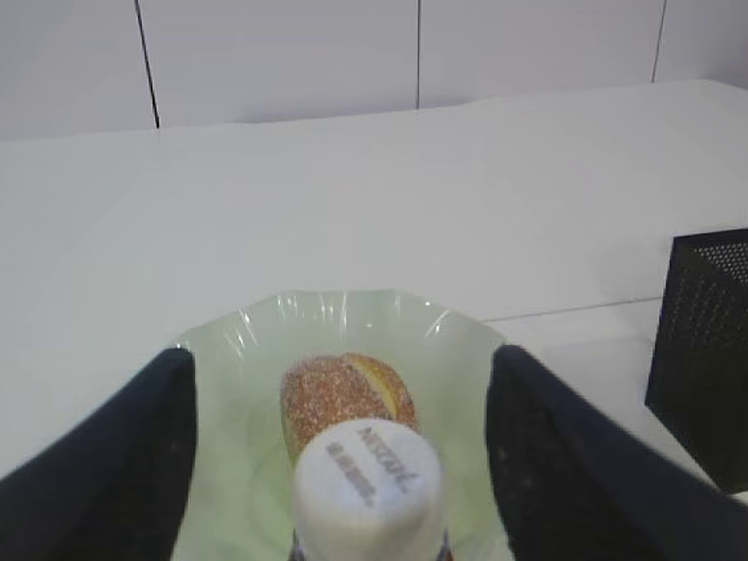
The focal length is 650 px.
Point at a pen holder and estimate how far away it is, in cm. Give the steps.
Position in the image: (702, 372)
Endpoints: (699, 235), (699, 463)
Span in pixels = 463 - 235 = 228 px
Actual span: about 12.0 cm
Depth = focal length * actual span / span in pixels = 650 * 12.0 / 228 = 34.2 cm
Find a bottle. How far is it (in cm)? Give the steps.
Position in the image: (369, 478)
Endpoints: (293, 490), (444, 490)
Span in pixels = 444 - 293 = 151 px
Actual span: about 3.1 cm
Depth = focal length * actual span / span in pixels = 650 * 3.1 / 151 = 13.3 cm
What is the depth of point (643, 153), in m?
0.776
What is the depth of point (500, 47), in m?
0.981
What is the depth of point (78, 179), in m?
0.795
